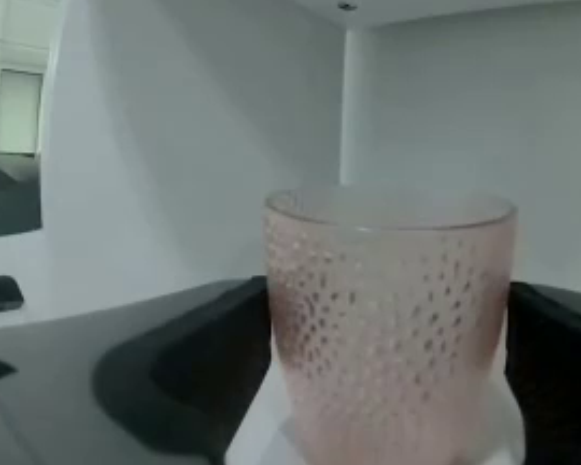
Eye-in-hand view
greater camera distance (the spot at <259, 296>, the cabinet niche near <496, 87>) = The cabinet niche near <496, 87>
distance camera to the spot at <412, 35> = 22.7 cm
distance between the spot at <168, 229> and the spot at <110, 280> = 4.2 cm
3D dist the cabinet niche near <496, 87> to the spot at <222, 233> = 22.4 cm
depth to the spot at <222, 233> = 22.4 cm
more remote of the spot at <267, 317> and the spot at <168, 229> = The spot at <168, 229>
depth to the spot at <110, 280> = 17.7 cm
